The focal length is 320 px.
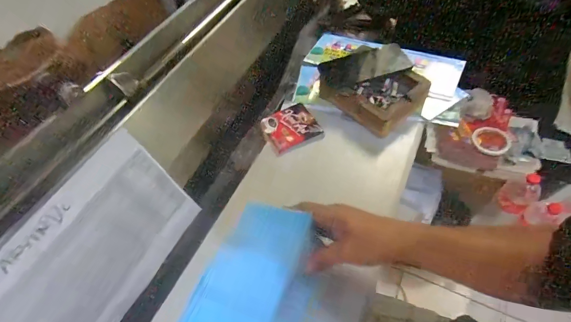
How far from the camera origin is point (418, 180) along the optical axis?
1.034 m

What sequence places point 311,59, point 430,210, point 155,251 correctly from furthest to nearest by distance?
point 430,210, point 311,59, point 155,251

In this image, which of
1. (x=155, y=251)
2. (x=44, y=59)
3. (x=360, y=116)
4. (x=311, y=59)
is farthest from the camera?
(x=44, y=59)

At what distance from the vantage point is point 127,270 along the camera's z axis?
48.0 cm

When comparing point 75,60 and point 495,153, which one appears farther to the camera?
point 495,153

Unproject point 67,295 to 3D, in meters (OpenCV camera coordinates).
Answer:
(-0.279, 0.172, 0.414)

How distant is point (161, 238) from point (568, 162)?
122.2 centimetres

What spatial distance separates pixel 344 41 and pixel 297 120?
267mm

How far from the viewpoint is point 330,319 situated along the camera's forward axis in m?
0.470

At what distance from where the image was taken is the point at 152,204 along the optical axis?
19.81 inches

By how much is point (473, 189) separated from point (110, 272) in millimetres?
998

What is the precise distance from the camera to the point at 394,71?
1.901ft

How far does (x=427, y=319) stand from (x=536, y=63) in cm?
79.9

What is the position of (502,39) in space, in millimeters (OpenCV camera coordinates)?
(522, -292, 777)

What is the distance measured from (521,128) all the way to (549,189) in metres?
0.267

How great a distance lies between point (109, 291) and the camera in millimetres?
458

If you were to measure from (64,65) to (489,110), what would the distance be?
1192mm

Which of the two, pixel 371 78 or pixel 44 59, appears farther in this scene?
pixel 44 59

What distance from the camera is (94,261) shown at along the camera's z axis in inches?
17.48

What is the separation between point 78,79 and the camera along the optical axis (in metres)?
0.841

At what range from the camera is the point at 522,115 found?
3.339 ft

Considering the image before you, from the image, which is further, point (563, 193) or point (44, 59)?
point (563, 193)

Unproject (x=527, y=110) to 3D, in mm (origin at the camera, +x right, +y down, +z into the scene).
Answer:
(761, -159, 1018)
